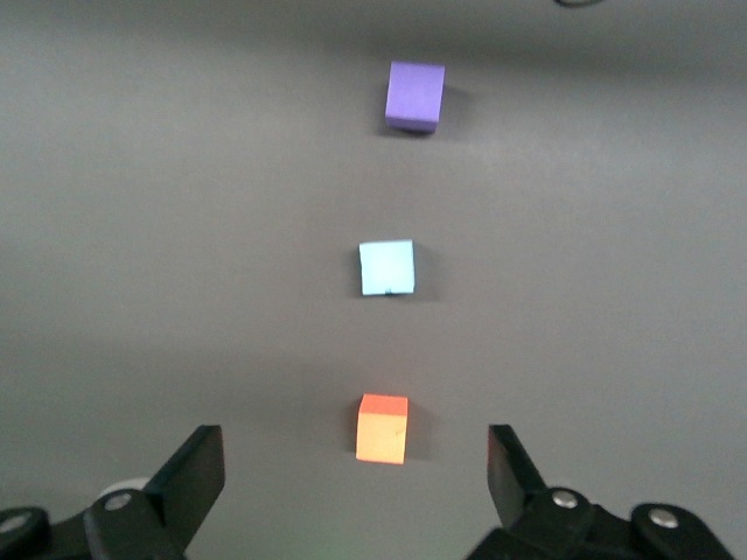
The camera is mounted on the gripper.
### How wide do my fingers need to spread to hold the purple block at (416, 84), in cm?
6.0 cm

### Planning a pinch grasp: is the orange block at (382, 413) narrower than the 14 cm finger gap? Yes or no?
yes

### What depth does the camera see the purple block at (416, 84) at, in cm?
50.5 cm

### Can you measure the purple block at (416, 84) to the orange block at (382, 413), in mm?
389 mm

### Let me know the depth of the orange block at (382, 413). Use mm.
556 mm

